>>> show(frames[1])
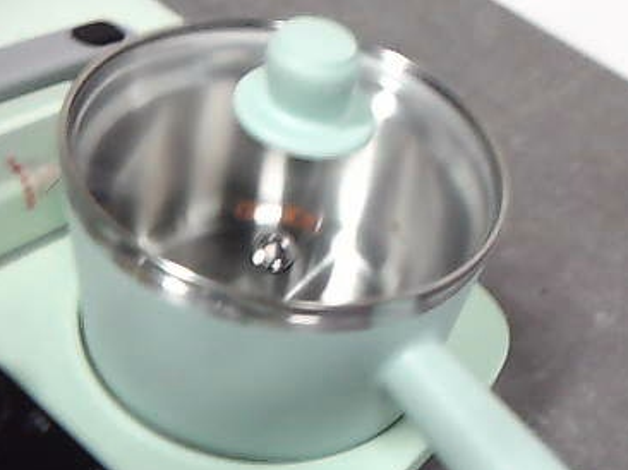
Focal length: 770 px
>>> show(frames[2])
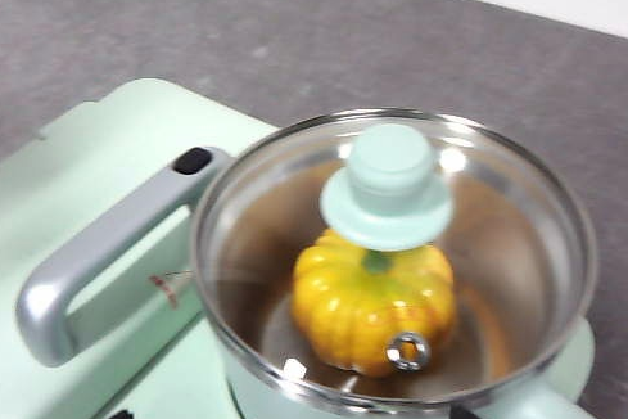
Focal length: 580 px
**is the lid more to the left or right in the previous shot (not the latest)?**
Left.

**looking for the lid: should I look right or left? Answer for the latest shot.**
Right.

